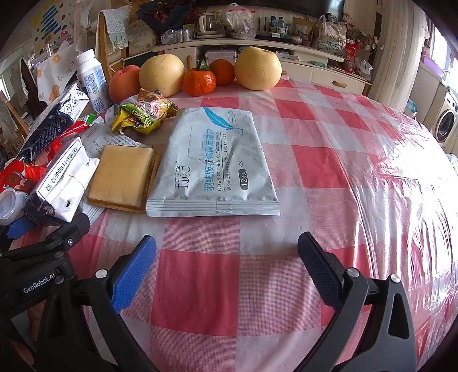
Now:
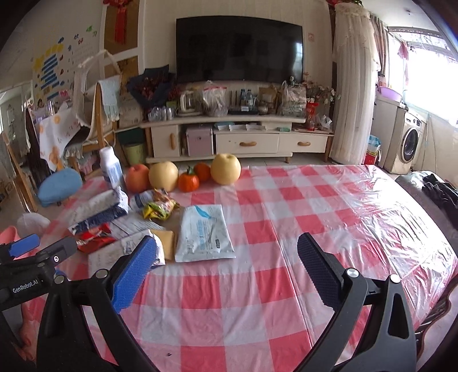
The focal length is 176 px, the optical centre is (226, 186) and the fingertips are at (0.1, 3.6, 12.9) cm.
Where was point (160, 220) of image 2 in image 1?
[138, 133]
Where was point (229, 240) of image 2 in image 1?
[267, 174]
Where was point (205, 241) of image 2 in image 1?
[217, 172]
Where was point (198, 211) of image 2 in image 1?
[208, 116]
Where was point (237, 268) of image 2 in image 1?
[282, 239]
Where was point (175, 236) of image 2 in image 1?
[156, 159]
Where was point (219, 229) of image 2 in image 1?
[247, 149]
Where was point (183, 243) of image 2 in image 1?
[167, 174]
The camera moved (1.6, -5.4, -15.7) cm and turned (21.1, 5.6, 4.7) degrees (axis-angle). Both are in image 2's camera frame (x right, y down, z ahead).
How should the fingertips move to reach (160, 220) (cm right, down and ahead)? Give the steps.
Same point in image 1: (138, 133)
Lens distortion: large, but it mostly cancels out here
With the camera's turn undone = (138, 133) rotated by (-21.1, -5.6, -4.7) degrees = (117, 206)
Parallax in x = 117 - 160 = -43 px
Pixels from centre = 117 - 226 = -109 px
Depth = (focal length · move right - pixels from centre · move ahead) / parallax = (176 · 1.6 - (-109) · (-15.7)) / (-43) = (281.6 - 1711.3) / (-43) = -1429.7 / (-43) = 33.2 cm
Right of the camera ≈ -13.4 cm
Down from the camera ≈ 6.9 cm
From the fingertips = (right, down, depth) - fingertips = (-13.4, 6.9, 33.2) - (0.1, 3.6, 12.9) = (-13.5, 3.3, 20.3) cm
Would closing now pinch that exact spot? no
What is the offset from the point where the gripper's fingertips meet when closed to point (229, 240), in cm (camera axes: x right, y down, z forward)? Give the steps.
Same point in image 1: (267, 174)
Lens distortion: small
With the camera's turn undone = (267, 174) rotated by (-21.1, -5.6, -4.7) degrees = (252, 237)
Parallax in x = 252 - 229 = 23 px
Pixels from centre = 252 - 226 = 26 px
Depth = (focal length · move right - pixels from centre · move ahead) / parallax = (176 · 1.6 - 26 · (-15.7)) / 23 = (281.6 - (-408.2)) / 23 = 689.8 / 23 = 30.0 cm
Right of the camera ≈ 0.5 cm
Down from the camera ≈ 9.5 cm
From the fingertips = (right, down, depth) - fingertips = (0.5, 9.5, 30.0) - (0.1, 3.6, 12.9) = (0.4, 5.9, 17.1) cm
Would closing now pinch that exact spot? no
